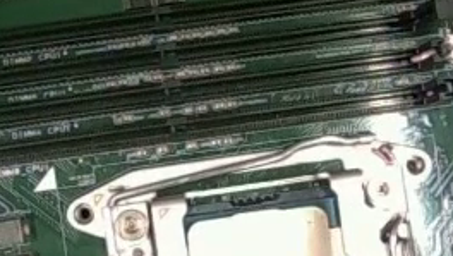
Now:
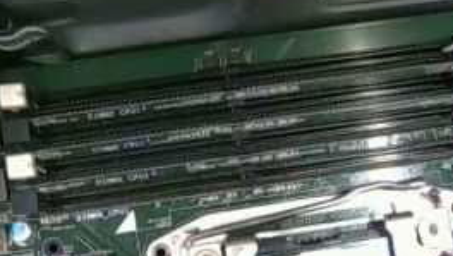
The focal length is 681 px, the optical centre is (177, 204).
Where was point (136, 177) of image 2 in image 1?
[56, 130]
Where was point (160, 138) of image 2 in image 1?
[83, 86]
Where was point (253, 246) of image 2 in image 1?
[181, 206]
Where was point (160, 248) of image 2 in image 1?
[83, 208]
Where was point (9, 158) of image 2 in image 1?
out of view
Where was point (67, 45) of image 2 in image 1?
out of view
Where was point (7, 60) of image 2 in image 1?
out of view
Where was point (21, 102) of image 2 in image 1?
out of view
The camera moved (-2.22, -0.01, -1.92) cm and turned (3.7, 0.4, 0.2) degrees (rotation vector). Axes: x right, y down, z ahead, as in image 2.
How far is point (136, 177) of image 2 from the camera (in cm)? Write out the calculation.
Same point in image 1: (56, 130)
Lens distortion: small
With the camera's turn undone = (56, 130) rotated by (-3.7, -0.4, -0.2) degrees = (52, 175)
Disparity in x = 52 - 136 = -84 px
Pixels from centre = 52 - 177 = -125 px
Depth = (focal length * move right - pixels from centre * move ahead) / disparity = (681 * (-2.22) - (-125) * (-1.92)) / (-84) = (-1511.82 - 240) / (-84) = -1751.82 / (-84) = 20.9 cm
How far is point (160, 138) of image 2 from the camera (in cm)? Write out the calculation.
Same point in image 1: (83, 86)
Lens distortion: small
With the camera's turn undone = (83, 86) rotated by (-3.7, -0.4, -0.2) degrees = (79, 131)
Disparity in x = 79 - 160 = -81 px
Pixels from centre = 79 - 177 = -98 px
Depth = (focal length * move right - pixels from centre * move ahead) / disparity = (681 * (-2.22) - (-98) * (-1.92)) / (-81) = (-1511.82 - 188.16) / (-81) = -1699.98 / (-81) = 21.0 cm
